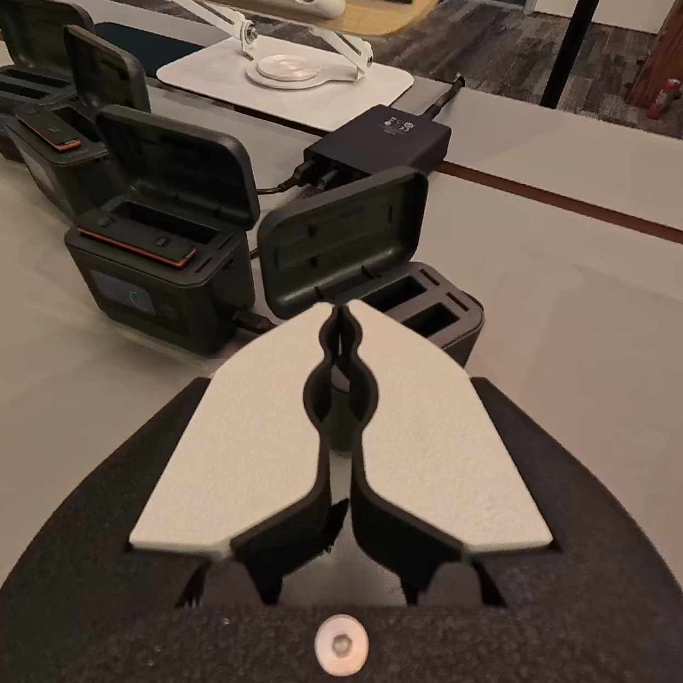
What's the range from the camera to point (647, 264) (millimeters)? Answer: Its depth is about 286 mm.
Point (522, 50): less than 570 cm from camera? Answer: Yes
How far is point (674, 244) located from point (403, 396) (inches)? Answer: Around 12.3 in.
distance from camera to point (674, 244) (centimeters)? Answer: Its depth is about 30.1 cm.
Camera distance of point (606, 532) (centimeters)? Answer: The depth is 6.6 cm.
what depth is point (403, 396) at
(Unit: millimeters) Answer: About 91 mm from the camera.
